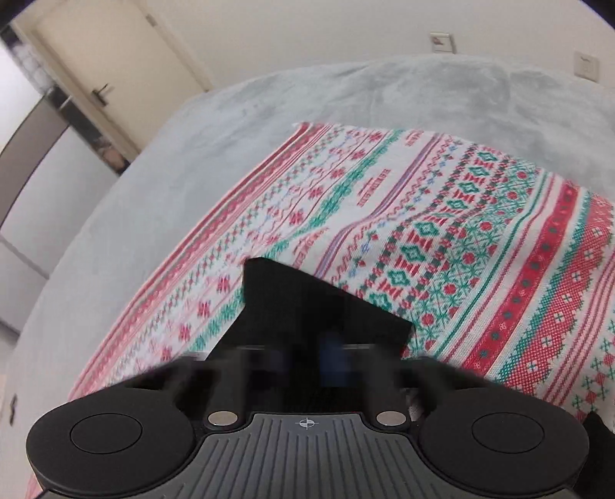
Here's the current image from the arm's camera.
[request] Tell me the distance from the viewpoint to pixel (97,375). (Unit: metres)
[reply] 0.277 metres
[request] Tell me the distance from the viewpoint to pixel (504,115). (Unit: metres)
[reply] 0.198 metres
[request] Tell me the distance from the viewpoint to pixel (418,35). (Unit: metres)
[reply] 0.746 metres
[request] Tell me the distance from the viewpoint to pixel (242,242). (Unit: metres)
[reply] 0.265 metres
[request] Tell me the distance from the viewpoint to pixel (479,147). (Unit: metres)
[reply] 0.193 metres
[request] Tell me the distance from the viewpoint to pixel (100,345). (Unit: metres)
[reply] 0.309 metres
